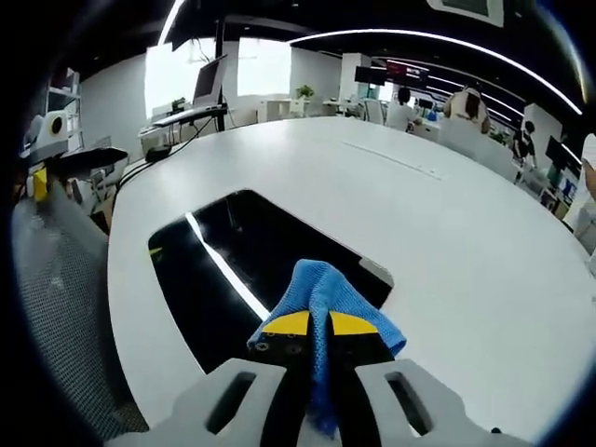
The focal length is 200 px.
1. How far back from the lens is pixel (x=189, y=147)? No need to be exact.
51 centimetres
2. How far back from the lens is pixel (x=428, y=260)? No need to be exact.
18 centimetres
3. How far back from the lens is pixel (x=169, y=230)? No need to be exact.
19 centimetres
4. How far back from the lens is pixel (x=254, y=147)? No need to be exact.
46 centimetres
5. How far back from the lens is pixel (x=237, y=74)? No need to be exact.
350 centimetres
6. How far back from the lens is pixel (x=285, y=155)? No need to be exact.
41 centimetres
